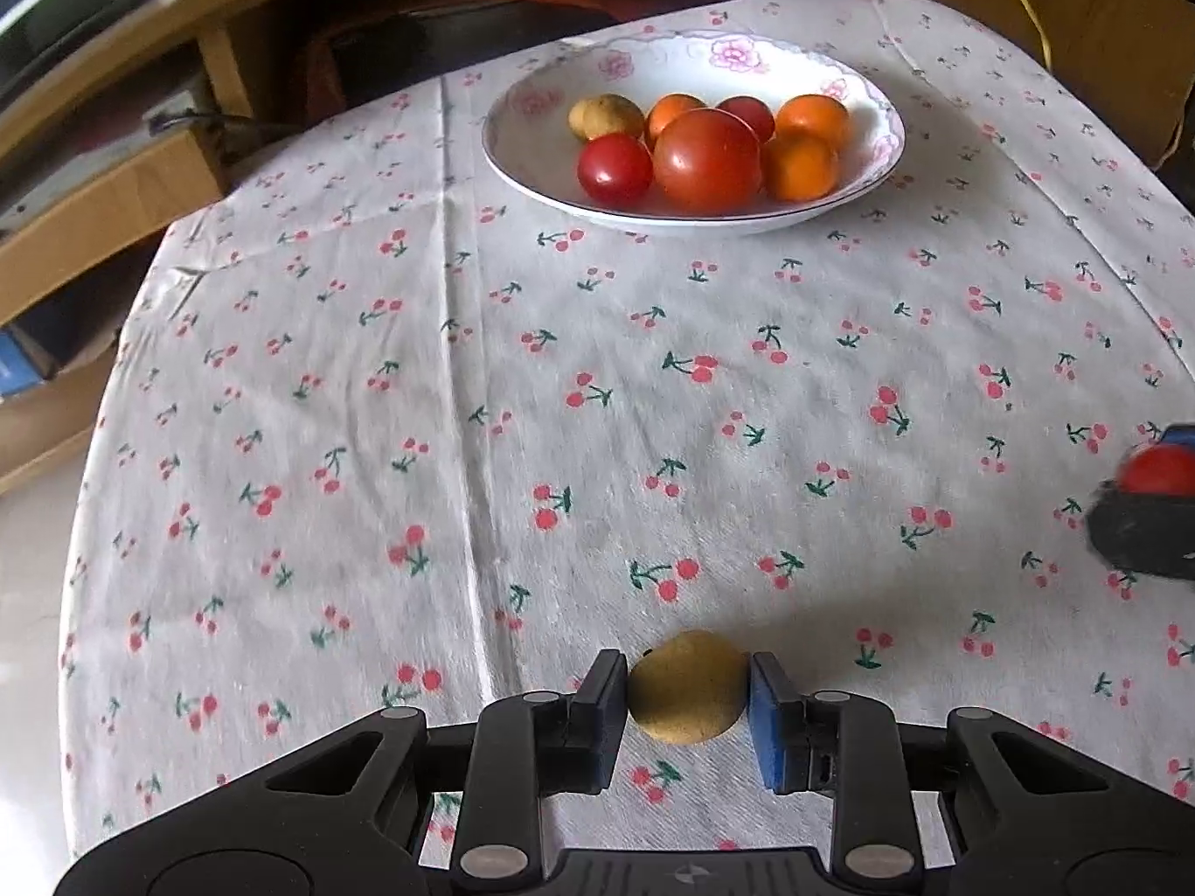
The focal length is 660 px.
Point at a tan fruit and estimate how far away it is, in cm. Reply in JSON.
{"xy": [690, 683], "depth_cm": 14.4}
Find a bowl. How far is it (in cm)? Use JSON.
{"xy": [529, 146], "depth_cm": 25.0}
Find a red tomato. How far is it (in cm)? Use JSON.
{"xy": [709, 150], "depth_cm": 21.2}
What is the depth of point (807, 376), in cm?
21.5
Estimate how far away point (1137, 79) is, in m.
0.41
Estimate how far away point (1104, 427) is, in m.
0.21
